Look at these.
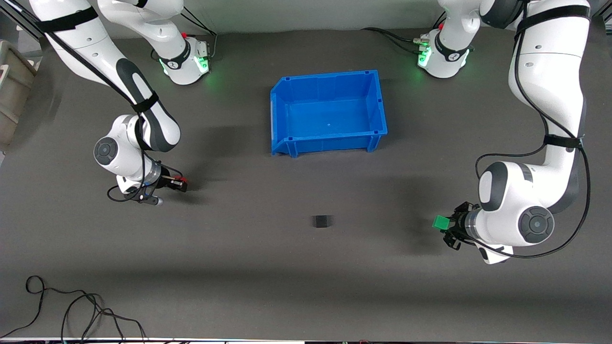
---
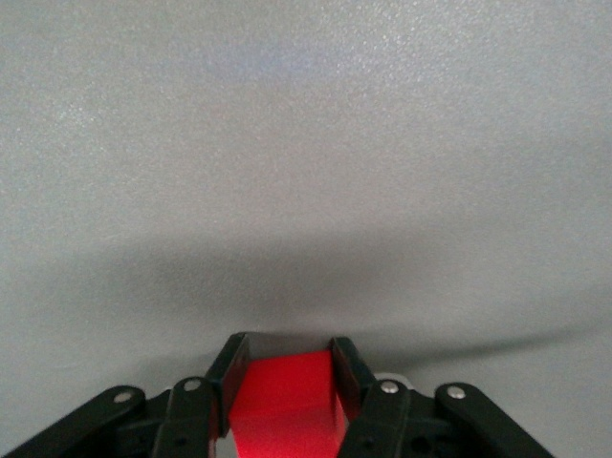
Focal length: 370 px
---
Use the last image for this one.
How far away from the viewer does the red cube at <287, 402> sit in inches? about 5 inches
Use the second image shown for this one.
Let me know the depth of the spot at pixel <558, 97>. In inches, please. about 5 inches
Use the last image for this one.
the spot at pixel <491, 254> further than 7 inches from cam no
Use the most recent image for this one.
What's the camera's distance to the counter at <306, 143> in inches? about 5 inches
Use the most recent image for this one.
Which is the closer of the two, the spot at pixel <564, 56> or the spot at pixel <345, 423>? the spot at pixel <345, 423>
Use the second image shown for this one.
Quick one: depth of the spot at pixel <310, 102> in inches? about 5 inches
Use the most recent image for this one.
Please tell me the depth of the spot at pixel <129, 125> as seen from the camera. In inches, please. about 5 inches
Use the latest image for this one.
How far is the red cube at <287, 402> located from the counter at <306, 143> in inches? about 4 inches
